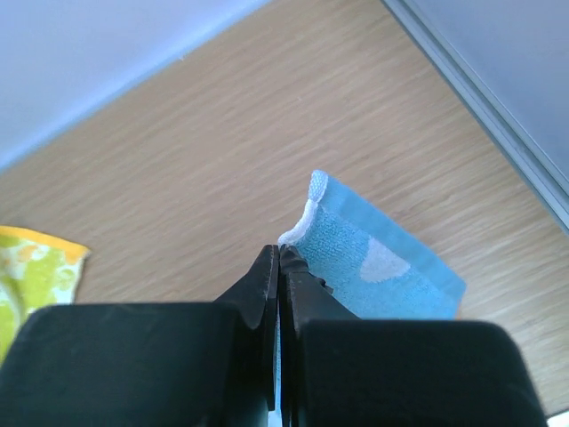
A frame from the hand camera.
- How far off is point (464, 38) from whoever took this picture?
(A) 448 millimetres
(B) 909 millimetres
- A
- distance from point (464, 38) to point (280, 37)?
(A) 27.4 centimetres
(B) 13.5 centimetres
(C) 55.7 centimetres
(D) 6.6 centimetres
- A
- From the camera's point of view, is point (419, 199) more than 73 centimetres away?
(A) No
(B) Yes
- A
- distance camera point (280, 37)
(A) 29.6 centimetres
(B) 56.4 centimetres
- B
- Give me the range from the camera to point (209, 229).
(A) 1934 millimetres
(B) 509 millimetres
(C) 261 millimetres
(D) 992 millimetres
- B
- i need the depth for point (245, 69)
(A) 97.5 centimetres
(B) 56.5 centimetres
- B
